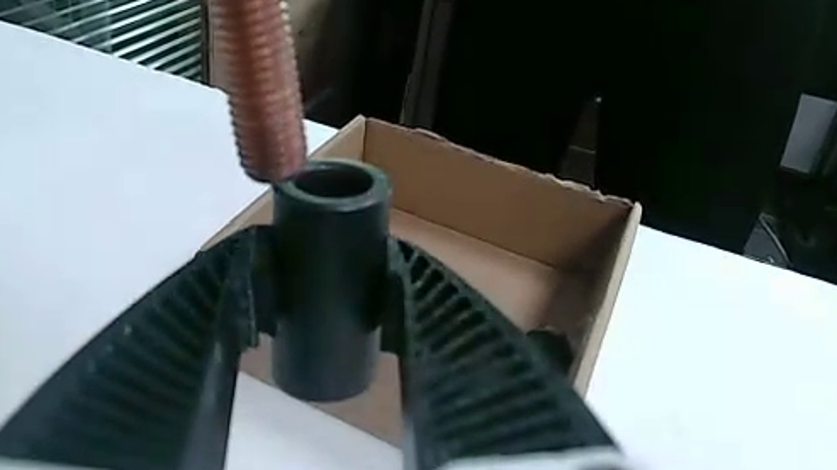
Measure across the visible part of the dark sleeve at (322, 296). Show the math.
Real span ≈ 4.3 cm
Edge pixels: (304, 401), (346, 160)
Span in pixels = √((346 - 304)² + (401 - 160)²) = 245 px
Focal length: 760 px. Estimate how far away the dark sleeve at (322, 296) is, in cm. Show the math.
Depth = focal length · real span / span in pixels = 760 · 4.3 / 245 = 13.3 cm
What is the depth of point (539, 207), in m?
0.400
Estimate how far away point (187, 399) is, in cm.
9.2
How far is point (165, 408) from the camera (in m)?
0.090
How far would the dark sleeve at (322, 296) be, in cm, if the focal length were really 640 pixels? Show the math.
Depth = focal length · real span / span in pixels = 640 · 4.3 / 245 = 11.2 cm
